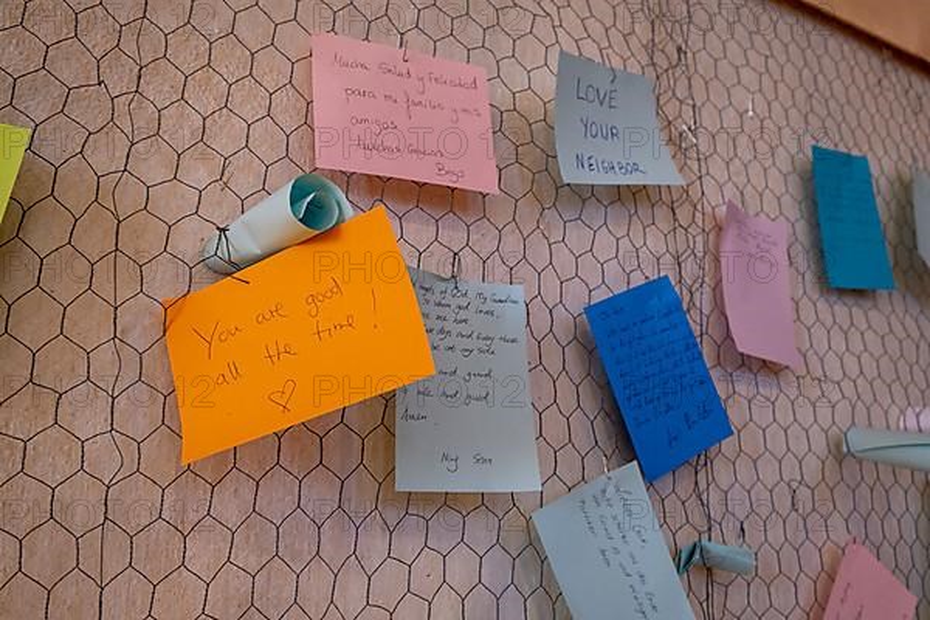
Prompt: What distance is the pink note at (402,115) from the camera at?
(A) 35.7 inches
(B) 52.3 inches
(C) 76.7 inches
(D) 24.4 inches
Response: (A) 35.7 inches

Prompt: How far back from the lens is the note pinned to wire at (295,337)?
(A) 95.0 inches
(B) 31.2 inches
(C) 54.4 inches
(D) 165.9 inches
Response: (B) 31.2 inches

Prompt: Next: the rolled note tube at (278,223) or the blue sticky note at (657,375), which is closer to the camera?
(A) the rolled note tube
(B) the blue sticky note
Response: (A) the rolled note tube

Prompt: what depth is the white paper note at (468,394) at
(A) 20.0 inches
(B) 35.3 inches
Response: (B) 35.3 inches

